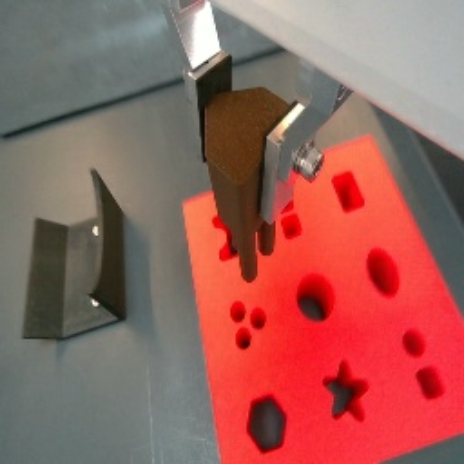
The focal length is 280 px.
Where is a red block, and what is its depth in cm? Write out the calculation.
Location: (352, 298)
Edges: (202, 325), (447, 287)
Apparent span = √((447 - 202)² + (325 - 287)²) = 248 px
Physical span ≈ 22.9 cm
Depth = focal length · physical span / apparent span = 280 · 22.9 / 248 = 25.9 cm
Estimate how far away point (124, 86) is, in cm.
46.9
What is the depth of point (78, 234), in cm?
38.0
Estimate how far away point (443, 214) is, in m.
0.334
